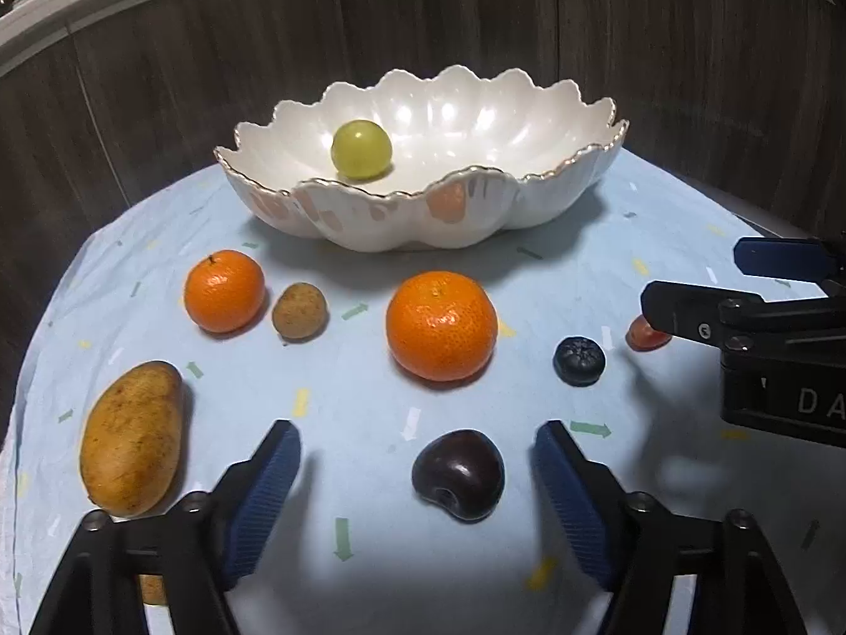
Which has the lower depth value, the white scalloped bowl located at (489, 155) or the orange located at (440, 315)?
the orange
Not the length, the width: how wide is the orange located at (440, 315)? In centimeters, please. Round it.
4cm
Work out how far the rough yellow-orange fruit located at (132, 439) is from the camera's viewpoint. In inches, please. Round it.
4in
